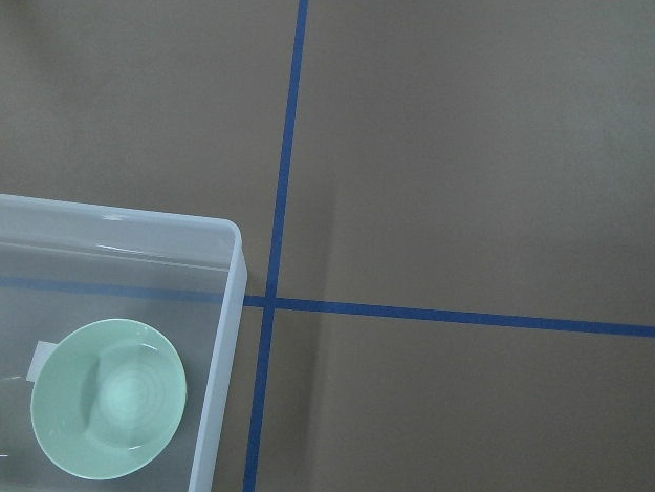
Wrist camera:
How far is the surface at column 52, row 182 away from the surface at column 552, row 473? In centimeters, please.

They're about 52.2 cm apart.

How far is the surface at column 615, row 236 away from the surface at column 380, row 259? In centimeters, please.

They're about 22.4 cm apart.

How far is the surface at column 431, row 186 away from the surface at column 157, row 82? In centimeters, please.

They're about 29.7 cm apart.

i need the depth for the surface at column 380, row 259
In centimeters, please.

45.2 cm or so.

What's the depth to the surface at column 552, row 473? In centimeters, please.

40.2 cm, roughly.

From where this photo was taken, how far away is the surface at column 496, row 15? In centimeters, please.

About 53.0 cm.

